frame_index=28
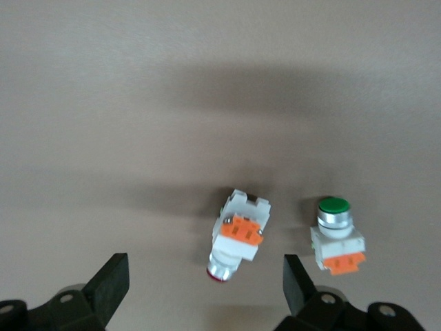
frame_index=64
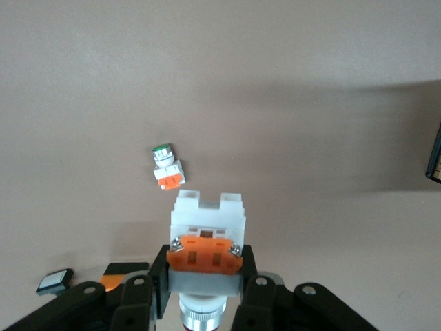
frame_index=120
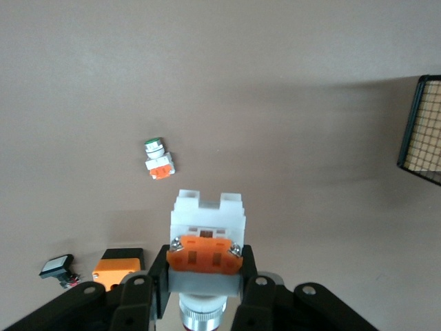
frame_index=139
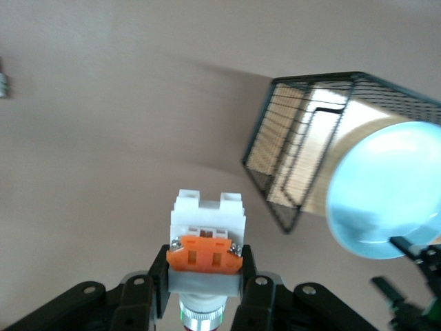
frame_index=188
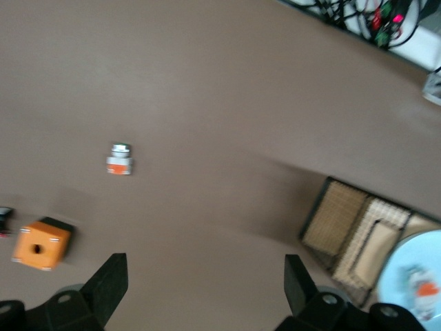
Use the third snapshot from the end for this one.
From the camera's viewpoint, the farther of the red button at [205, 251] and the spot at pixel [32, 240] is the spot at pixel [32, 240].
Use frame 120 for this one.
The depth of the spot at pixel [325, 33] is 40.5 centimetres.
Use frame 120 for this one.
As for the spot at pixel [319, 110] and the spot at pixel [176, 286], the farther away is the spot at pixel [319, 110].
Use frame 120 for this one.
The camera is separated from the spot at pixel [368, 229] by 52.1 centimetres.
